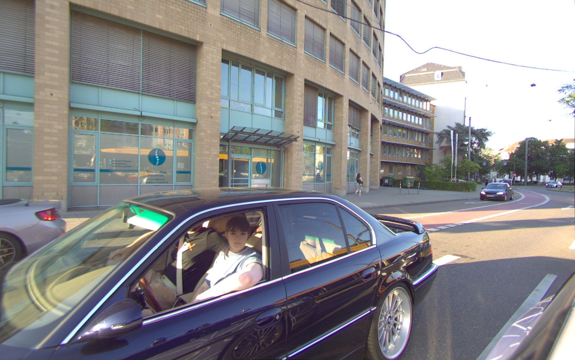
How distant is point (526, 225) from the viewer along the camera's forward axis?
9895 millimetres

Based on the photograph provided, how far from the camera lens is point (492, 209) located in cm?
1552

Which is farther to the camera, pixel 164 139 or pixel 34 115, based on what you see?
pixel 164 139

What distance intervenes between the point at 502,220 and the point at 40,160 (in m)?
16.3

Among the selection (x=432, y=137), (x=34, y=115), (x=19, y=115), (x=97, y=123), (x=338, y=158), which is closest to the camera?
(x=34, y=115)

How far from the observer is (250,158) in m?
15.4

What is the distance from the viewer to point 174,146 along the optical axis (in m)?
12.8

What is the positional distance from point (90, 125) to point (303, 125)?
10.5 m

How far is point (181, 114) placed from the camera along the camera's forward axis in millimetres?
12982

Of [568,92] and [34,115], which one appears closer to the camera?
[34,115]

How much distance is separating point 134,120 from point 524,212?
1799 cm

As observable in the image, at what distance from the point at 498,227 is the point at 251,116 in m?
11.3

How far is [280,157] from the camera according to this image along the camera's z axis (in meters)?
16.2

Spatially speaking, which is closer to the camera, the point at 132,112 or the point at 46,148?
the point at 46,148

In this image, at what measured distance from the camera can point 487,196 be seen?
2438 centimetres

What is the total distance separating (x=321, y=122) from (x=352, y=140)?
339 cm

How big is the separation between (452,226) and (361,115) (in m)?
17.3

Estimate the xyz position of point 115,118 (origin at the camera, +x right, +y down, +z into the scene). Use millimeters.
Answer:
(-6484, -2134, 11468)

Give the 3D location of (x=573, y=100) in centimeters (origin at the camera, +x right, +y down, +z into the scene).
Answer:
(4947, -1241, 5081)

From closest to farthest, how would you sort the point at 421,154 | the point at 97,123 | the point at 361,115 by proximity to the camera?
the point at 97,123, the point at 361,115, the point at 421,154

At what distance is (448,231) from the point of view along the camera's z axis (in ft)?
28.0

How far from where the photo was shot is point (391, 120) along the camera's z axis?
47.9 m

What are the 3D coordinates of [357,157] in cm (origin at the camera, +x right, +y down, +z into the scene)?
(623, -152, 2518)
